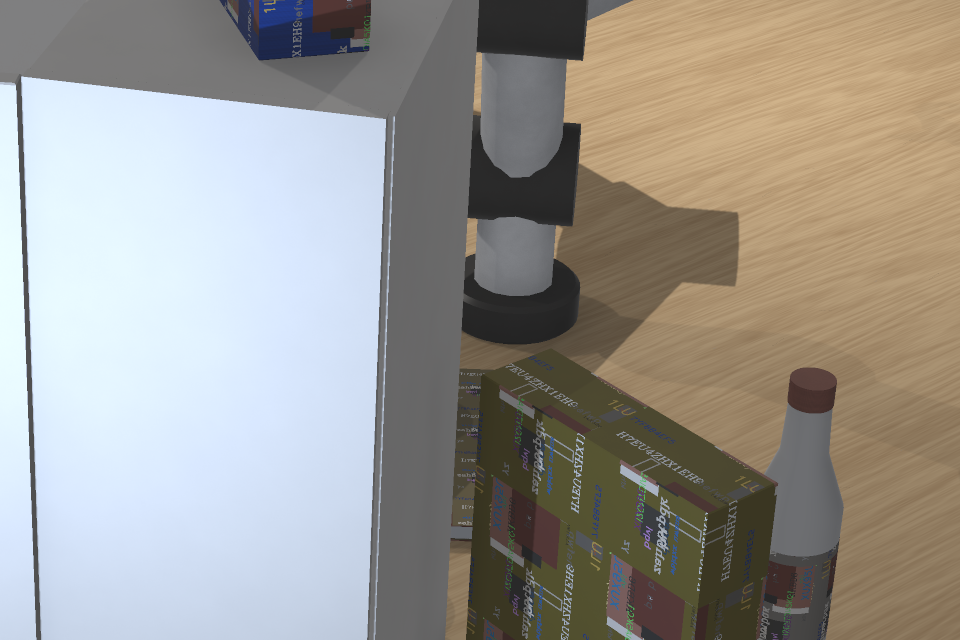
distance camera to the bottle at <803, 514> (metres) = 1.70
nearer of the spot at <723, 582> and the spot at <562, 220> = spot at <723, 582>
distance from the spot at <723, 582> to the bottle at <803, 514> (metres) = 0.21
